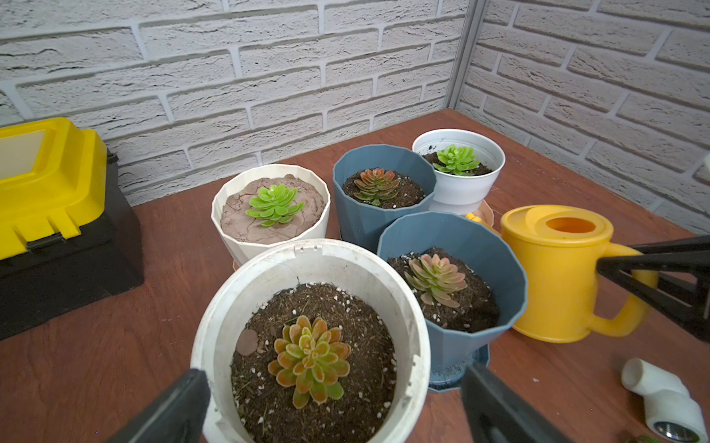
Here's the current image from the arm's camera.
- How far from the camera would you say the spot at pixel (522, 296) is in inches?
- 9.6 inches
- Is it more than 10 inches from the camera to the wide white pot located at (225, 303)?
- No
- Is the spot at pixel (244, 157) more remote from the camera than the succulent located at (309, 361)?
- Yes
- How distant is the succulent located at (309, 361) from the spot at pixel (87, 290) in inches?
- 12.9 inches
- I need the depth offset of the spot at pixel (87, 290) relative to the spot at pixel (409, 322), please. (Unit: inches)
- 4.4 inches
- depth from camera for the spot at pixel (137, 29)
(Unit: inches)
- 14.8 inches
